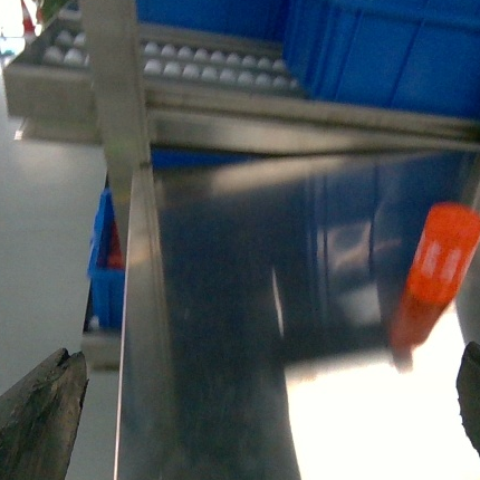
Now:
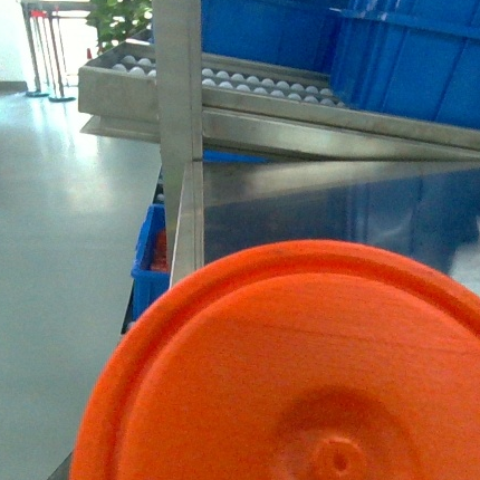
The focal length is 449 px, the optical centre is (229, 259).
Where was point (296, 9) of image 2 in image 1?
out of view
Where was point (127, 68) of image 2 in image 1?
[62, 53]
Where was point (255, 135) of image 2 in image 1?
[205, 135]
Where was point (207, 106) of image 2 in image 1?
[151, 105]
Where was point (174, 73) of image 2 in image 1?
[113, 77]
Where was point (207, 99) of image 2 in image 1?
[151, 98]
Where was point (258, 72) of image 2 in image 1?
[206, 43]
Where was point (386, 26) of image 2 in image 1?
[339, 7]
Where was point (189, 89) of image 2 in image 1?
[130, 93]
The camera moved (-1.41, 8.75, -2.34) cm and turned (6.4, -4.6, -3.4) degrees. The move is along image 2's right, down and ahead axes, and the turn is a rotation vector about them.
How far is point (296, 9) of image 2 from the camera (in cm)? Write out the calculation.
In image 1: out of view, so can't triangulate
Depth by eye ~ 111.0 cm
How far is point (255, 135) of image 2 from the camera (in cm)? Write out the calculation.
In image 1: (205, 135)
Lens distortion: small
Corrected for the turn = (205, 135) rotated by (-6.4, 4.6, 3.4) degrees = (247, 188)
Parallax in y = 188 - 135 = 53 px
Pixels from centre = 188 - 259 = -71 px
Depth = (focal length * move down - pixels from centre * move ahead) / parallax = (449 * 8.75 - (-71) * (-2.34)) / 53 = (3928.75 - 166.14) / 53 = 3762.61 / 53 = 71.0 cm
